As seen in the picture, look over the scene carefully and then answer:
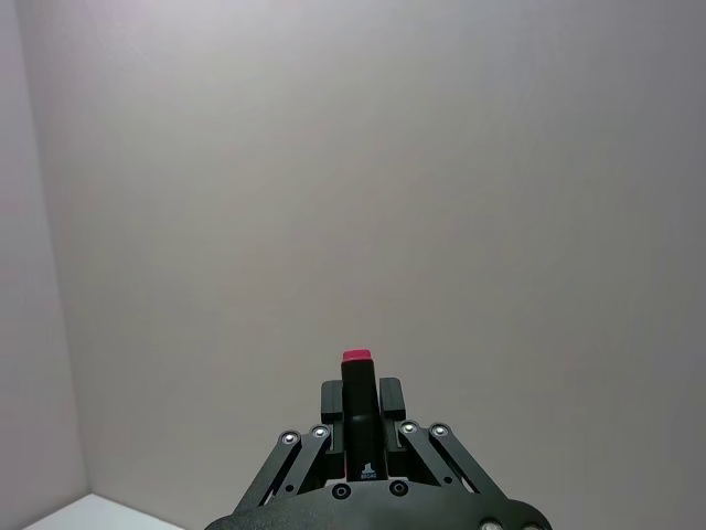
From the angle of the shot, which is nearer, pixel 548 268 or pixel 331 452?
pixel 331 452

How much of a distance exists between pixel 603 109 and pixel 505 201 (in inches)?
3.60

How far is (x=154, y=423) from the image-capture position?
0.651 metres

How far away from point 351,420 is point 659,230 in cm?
28.2

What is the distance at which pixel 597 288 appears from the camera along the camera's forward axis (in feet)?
1.079

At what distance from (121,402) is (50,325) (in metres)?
0.169

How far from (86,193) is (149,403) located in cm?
33.3

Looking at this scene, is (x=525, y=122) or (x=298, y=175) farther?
(x=298, y=175)

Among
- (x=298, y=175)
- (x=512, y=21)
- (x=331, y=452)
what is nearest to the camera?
(x=331, y=452)

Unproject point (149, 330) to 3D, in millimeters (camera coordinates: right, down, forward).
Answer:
(-288, 94, 623)

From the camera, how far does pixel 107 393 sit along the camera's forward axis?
0.707 metres

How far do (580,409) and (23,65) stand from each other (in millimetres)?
864

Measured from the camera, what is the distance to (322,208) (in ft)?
1.453

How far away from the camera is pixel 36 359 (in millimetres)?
676

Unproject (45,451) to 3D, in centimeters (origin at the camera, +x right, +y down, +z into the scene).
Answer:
(-48.6, 29.7, 68.8)

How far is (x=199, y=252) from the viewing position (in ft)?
1.802

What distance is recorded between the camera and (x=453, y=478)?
10.8 cm

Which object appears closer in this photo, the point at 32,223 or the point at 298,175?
the point at 298,175

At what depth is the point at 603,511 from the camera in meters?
0.352

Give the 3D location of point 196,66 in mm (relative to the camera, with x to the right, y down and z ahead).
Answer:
(-183, -238, 517)

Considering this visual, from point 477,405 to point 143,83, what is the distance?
558 millimetres

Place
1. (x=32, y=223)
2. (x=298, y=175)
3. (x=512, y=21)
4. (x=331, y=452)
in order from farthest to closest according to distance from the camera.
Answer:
(x=32, y=223) → (x=298, y=175) → (x=512, y=21) → (x=331, y=452)

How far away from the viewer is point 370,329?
16.91 inches
